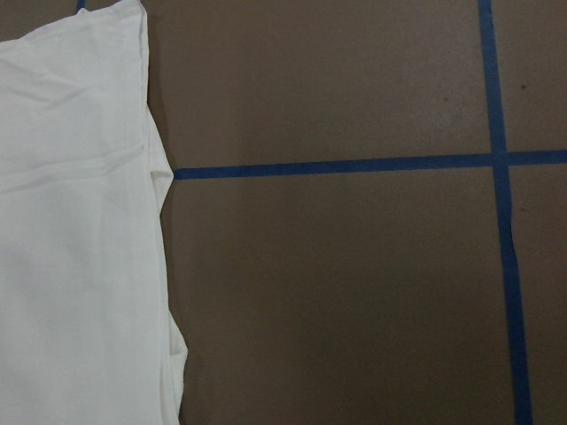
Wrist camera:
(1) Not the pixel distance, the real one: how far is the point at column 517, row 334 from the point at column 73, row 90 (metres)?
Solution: Approx. 0.431 metres.
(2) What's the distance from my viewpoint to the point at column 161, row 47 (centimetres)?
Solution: Approx. 39.4 centimetres.
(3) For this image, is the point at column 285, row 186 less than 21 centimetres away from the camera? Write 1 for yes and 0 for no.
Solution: 0
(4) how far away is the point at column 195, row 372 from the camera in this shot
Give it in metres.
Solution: Approx. 0.296 metres.
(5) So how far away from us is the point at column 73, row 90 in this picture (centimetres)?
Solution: Approx. 40.3 centimetres.
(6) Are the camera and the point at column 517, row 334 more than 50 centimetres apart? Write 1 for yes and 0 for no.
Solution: 0
